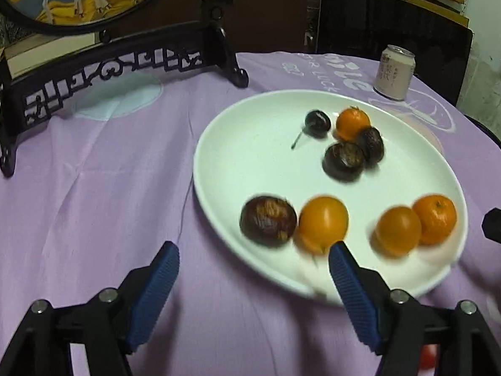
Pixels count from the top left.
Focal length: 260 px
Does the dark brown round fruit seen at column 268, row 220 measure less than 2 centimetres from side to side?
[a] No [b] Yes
a
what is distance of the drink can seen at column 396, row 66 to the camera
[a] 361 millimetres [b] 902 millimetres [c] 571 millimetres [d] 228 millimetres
a
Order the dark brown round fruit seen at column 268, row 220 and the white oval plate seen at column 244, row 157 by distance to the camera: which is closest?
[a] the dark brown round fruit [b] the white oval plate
a
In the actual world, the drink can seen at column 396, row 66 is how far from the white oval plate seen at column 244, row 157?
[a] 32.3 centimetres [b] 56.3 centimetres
a
